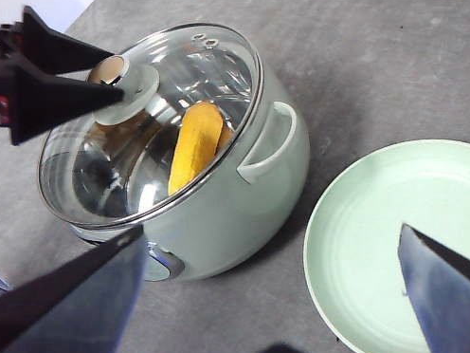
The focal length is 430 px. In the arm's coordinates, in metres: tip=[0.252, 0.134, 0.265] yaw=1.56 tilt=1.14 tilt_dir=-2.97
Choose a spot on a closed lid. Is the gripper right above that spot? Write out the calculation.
Closed lid: at (153, 125)
Spot straight below the gripper: below the image
Offset right in the image ≈ -0.225 m
Offset up in the image ≈ 0.303 m
Image right, in the arm's axes = (cos(yaw), sin(yaw)) = (cos(1.56), sin(1.56)) = (0.011, 1.000)
Image up, in the arm's axes = (-sin(yaw), cos(yaw)) = (-1.000, 0.011)
Move = offset right · image right + offset up · image up = -0.225 · (0.011, 1.000) + 0.303 · (-1.000, 0.011) = (-0.305, -0.222) m
Target = tip + move = (0.252, 0.134) + (-0.305, -0.222) = (-0.053, -0.088) m
Distance to move = √((-0.305)² + (-0.222)²) = 0.377 m
Lined up (within 0.02 m)? 0.377 ≥ 0.02, so no
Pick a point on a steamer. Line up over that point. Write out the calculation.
Steamer: at (220, 201)
Spot straight below the gripper: below the image
Offset right in the image ≈ -0.102 m
Offset up in the image ≈ 0.135 m
Image right, in the arm's axes = (cos(yaw), sin(yaw)) = (cos(1.56), sin(1.56)) = (0.011, 1.000)
Image up, in the arm's axes = (-sin(yaw), cos(yaw)) = (-1.000, 0.011)
Move = offset right · image right + offset up · image up = -0.102 · (0.011, 1.000) + 0.135 · (-1.000, 0.011) = (-0.136, -0.101) m
Target = tip + move = (0.252, 0.134) + (-0.136, -0.101) = (0.116, 0.033) m
Distance to move = √((-0.136)² + (-0.101)²) = 0.169 m
Lined up before moving (within 0.02 m)? 0.169 ≥ 0.02, so no
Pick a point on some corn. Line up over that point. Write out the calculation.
Corn: at (195, 147)
Spot straight below the gripper: below the image
Offset right in the image ≈ -0.149 m
Offset up in the image ≈ 0.229 m
Image right, in the arm's axes = (cos(yaw), sin(yaw)) = (cos(1.56), sin(1.56)) = (0.011, 1.000)
Image up, in the arm's axes = (-sin(yaw), cos(yaw)) = (-1.000, 0.011)
Move = offset right · image right + offset up · image up = -0.149 · (0.011, 1.000) + 0.229 · (-1.000, 0.011) = (-0.231, -0.146) m
Target = tip + move = (0.252, 0.134) + (-0.231, -0.146) = (0.021, -0.012) m
Distance to move = √((-0.231)² + (-0.146)²) = 0.273 m
Lined up before moving (within 0.02 m)? 0.273 ≥ 0.02, so no
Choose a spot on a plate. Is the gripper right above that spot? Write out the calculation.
Plate: at (442, 196)
Spot straight below the gripper: below the image
Offset right in the image ≈ 0.071 m
Offset up in the image ≈ 0.158 m
Image right, in the arm's axes = (cos(yaw), sin(yaw)) = (cos(1.56), sin(1.56)) = (0.011, 1.000)
Image up, in the arm's axes = (-sin(yaw), cos(yaw)) = (-1.000, 0.011)
Move = offset right · image right + offset up · image up = 0.071 · (0.011, 1.000) + 0.158 · (-1.000, 0.011) = (-0.157, 0.073) m
Target = tip + move = (0.252, 0.134) + (-0.157, 0.073) = (0.095, 0.207) m
Distance to move = √((-0.157)² + 0.073²) = 0.173 m
Lined up (within 0.02 m)? 0.173 ≥ 0.02, so no
